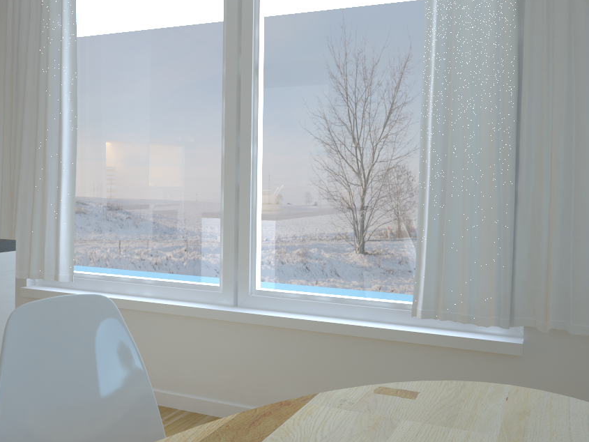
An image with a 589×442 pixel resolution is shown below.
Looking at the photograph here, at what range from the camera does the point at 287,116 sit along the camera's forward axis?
301 centimetres

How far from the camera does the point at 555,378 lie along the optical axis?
2.51 meters

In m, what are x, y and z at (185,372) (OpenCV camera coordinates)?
(-0.56, 0.78, 3.21)

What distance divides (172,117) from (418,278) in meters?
1.56

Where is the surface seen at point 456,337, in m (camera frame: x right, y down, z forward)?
(0.67, 0.48, 2.61)

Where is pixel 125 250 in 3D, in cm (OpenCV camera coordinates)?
(-94, 16, 344)

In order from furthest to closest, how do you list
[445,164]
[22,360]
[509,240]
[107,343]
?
[445,164]
[509,240]
[107,343]
[22,360]

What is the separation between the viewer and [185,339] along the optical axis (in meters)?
3.20

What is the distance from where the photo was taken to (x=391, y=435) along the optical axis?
3.67ft

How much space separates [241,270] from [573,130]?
5.40 feet

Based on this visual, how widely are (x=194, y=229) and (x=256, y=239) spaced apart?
38 cm

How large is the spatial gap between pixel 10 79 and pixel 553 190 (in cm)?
297

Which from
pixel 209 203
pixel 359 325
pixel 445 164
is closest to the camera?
pixel 445 164

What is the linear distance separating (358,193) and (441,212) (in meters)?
0.44

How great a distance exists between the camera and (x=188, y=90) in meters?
3.23

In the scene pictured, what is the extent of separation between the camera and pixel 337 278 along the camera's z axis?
295 centimetres

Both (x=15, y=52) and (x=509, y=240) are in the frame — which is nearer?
(x=509, y=240)

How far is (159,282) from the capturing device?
132 inches

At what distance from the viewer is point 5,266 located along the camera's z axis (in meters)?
2.21

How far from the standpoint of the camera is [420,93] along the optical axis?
275 centimetres

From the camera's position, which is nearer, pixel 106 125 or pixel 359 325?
pixel 359 325

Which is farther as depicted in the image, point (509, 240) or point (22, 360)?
point (509, 240)

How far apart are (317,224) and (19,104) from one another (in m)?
1.87
